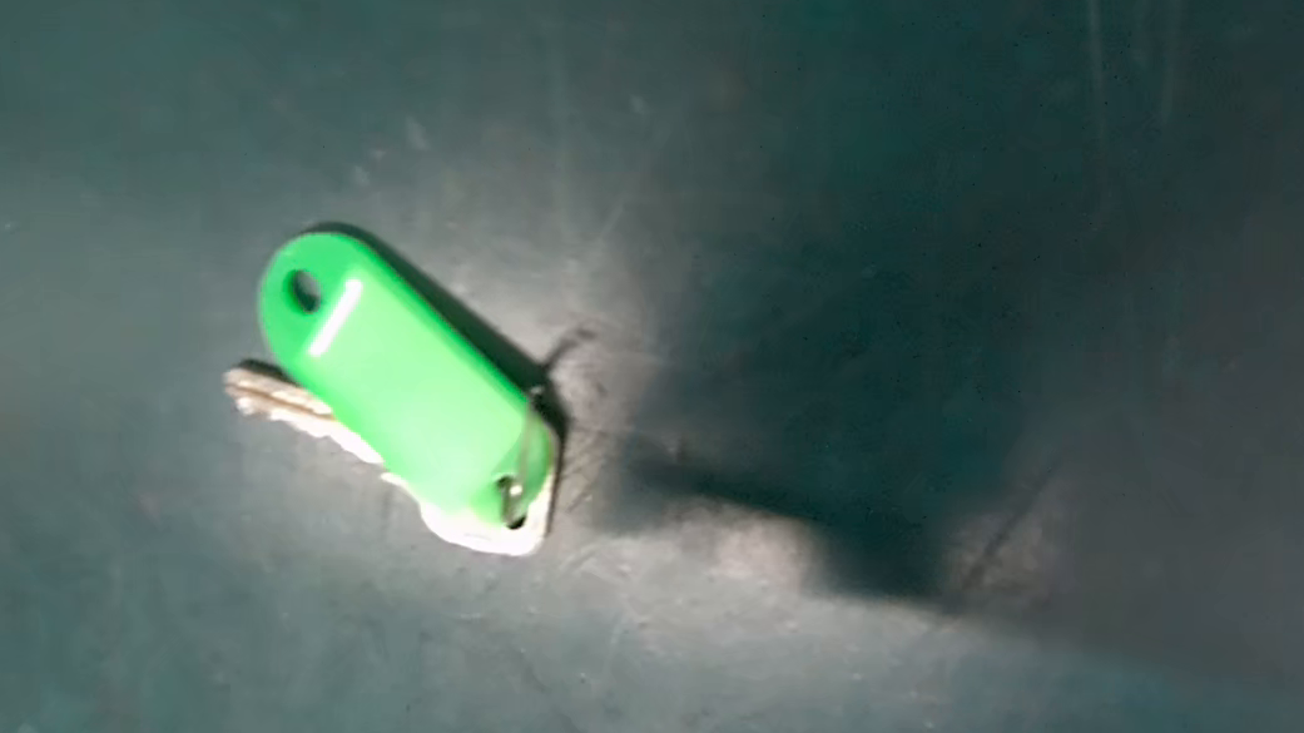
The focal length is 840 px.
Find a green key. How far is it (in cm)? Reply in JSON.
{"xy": [365, 342], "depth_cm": 12.0}
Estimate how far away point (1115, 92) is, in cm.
9.1
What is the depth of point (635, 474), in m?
0.12
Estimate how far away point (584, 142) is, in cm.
10.7
